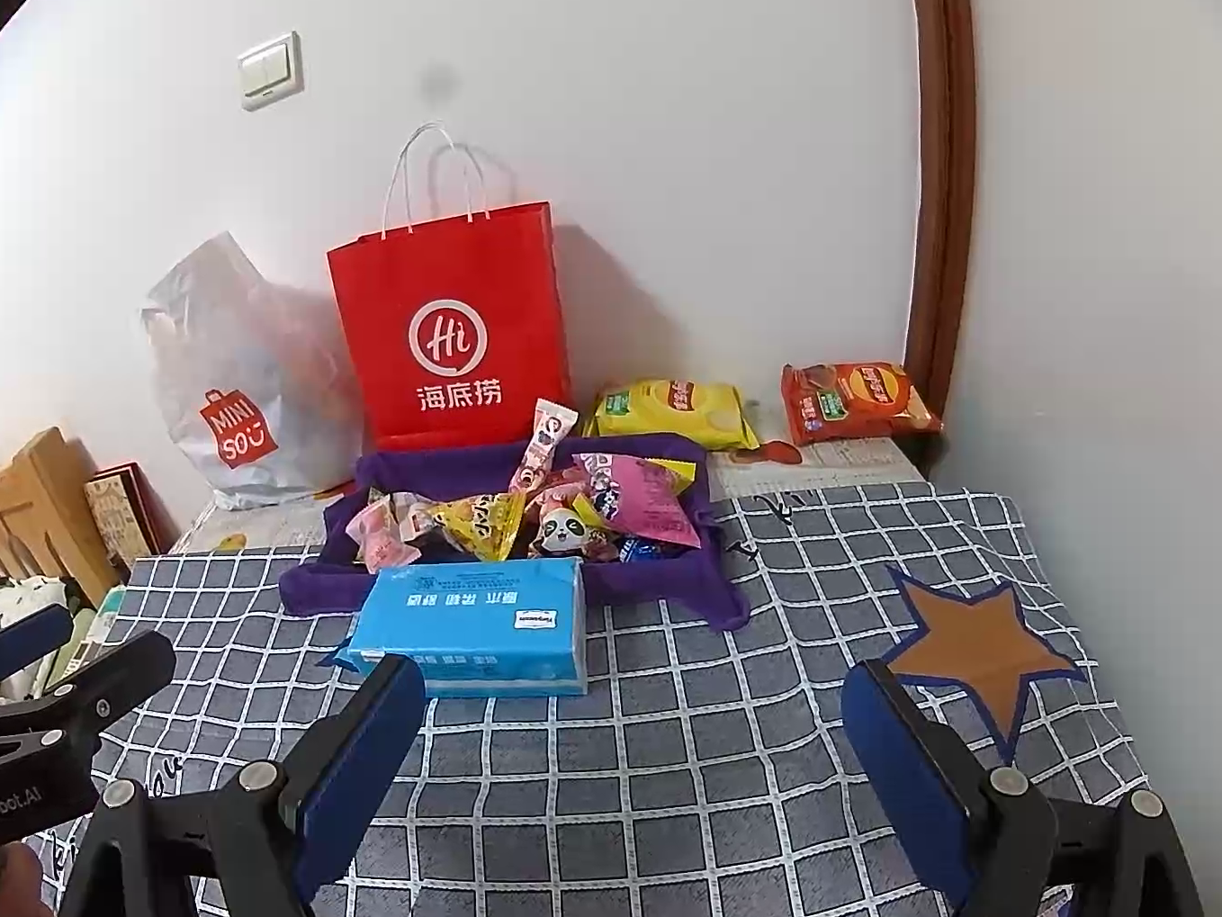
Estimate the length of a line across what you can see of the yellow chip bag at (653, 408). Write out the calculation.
True size ≈ 16.6 cm
Endpoints: (598, 402), (745, 420)
Size in pixels = √((745 − 598)² + (420 − 402)²) = 148 px
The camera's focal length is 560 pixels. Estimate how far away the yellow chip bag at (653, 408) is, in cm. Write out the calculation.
Depth = focal length × true size / size in pixels = 560 × 16.6 / 148 = 62.8 cm
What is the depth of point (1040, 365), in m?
0.455
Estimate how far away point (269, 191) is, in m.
0.479
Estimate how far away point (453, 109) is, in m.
0.466
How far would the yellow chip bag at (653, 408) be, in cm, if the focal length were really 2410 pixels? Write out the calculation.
Depth = focal length × true size / size in pixels = 2410 × 16.6 / 148 = 270.3 cm
